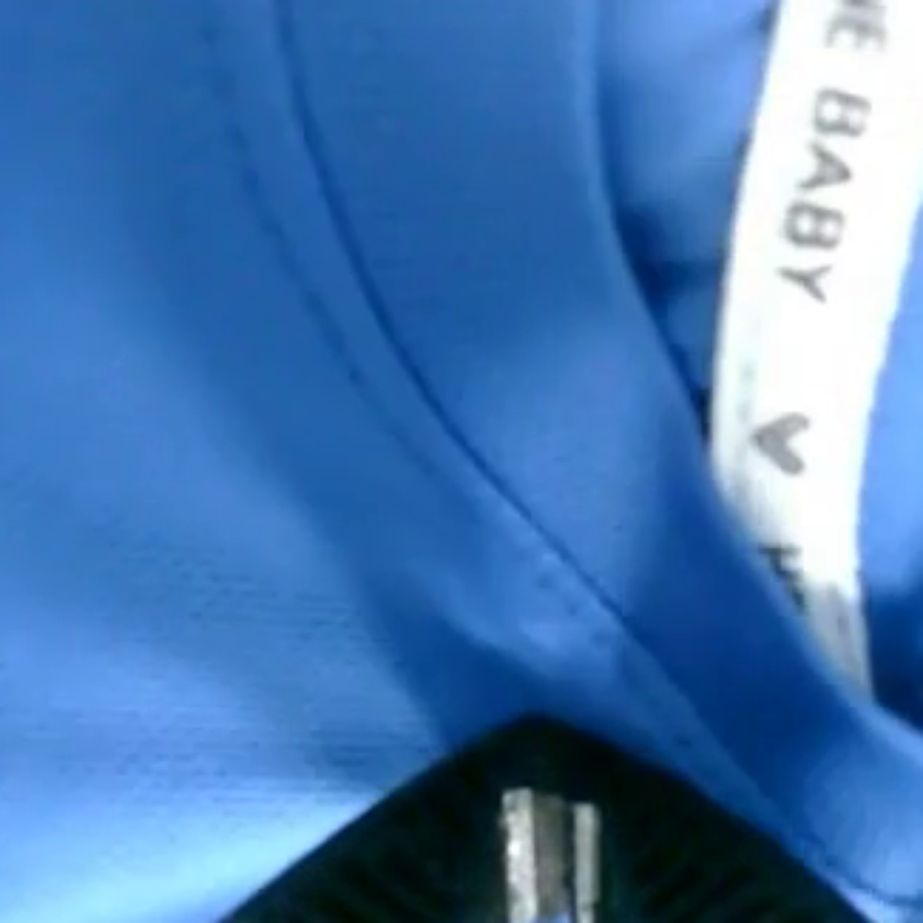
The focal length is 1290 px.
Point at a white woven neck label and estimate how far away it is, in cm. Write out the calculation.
Pixel: (836, 262)
Endpoints: (721, 292), (893, 316)
Span in the image = sqrt((893 - 721)^2 + (316 - 292)^2) = 174 px
True span ≈ 1.5 cm
Distance = focal length * true span / span in the image = 1290 * 1.5 / 174 = 11.1 cm
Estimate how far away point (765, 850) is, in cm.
10.6
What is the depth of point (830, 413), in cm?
11.2
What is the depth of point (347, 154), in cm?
11.2
